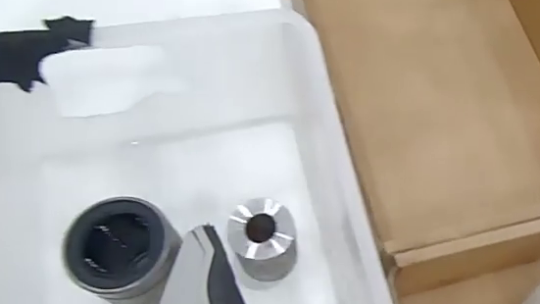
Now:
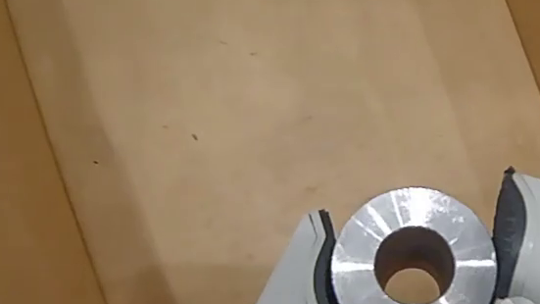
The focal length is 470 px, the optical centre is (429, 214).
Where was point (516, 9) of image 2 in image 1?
out of view
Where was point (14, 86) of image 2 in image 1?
hidden
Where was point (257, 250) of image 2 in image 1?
[417, 167]
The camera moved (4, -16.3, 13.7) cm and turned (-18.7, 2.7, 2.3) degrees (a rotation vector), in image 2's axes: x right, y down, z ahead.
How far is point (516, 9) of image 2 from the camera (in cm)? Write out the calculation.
Match in image 1: out of view, so can't triangulate
Estimated depth: about 21.6 cm
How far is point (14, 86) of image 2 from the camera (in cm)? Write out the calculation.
Match in image 1: hidden, so can't triangulate
Estimated depth: about 16.1 cm
